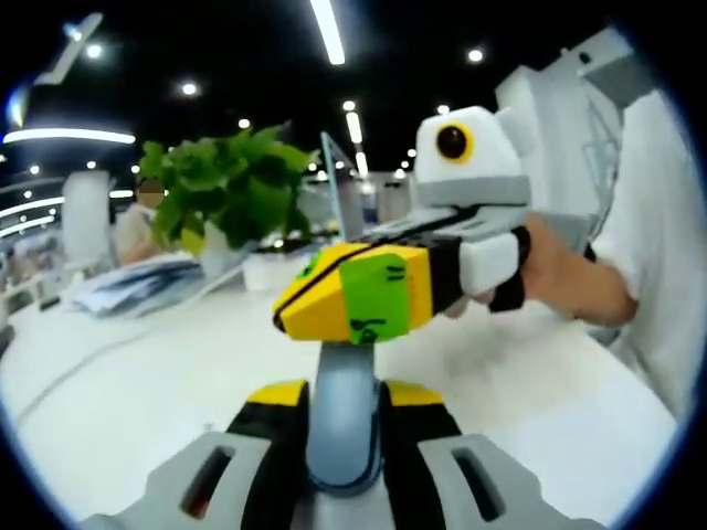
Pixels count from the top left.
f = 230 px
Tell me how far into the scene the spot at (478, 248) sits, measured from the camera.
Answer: Close to 80 millimeters.
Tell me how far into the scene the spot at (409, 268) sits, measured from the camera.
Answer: Close to 68 millimeters.
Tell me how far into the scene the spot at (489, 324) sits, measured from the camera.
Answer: Close to 198 millimeters.
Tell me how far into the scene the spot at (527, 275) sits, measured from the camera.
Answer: Close to 144 millimeters.
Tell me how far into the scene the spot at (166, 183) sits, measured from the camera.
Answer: Close to 245 millimeters.
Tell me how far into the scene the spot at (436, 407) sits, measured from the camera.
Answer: Close to 77 millimeters.
